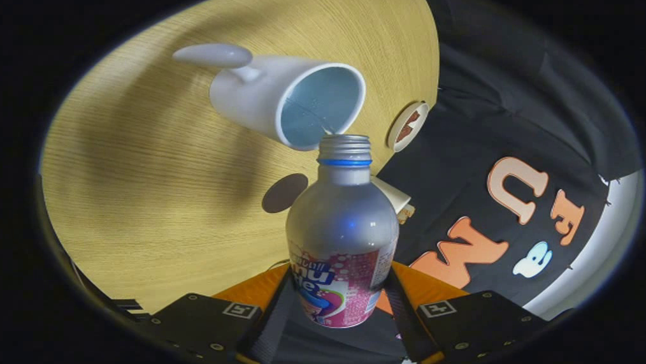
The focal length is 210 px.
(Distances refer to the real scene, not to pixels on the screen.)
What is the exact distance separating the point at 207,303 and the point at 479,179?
0.764 m

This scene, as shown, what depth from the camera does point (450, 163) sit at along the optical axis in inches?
23.75

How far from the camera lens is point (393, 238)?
0.106 meters

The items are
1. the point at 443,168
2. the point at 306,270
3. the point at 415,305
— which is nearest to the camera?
the point at 415,305

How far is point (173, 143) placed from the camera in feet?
0.424

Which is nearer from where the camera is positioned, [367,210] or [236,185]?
[367,210]

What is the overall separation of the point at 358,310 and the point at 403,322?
0.048m

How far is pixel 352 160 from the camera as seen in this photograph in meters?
0.101

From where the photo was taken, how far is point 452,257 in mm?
538

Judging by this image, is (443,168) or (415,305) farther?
(443,168)

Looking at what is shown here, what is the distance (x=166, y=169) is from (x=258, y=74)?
0.118 m

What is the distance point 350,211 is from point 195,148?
14.4 cm

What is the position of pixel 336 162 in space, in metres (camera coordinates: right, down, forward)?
(0.007, -0.011, 0.102)

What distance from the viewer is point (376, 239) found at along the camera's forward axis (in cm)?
9.7

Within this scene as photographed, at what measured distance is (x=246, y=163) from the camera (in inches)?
8.31

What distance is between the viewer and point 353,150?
0.100m

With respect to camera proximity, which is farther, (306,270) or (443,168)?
(443,168)

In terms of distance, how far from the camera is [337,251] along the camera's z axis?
0.095 m

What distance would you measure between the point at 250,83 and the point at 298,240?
107mm

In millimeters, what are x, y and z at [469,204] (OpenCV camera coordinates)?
(488, 83, 552)

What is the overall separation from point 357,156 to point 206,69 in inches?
5.24

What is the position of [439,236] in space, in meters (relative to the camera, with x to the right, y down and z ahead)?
(0.378, 0.205, 0.570)

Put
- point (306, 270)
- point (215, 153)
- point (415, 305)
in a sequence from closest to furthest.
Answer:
point (415, 305) < point (306, 270) < point (215, 153)
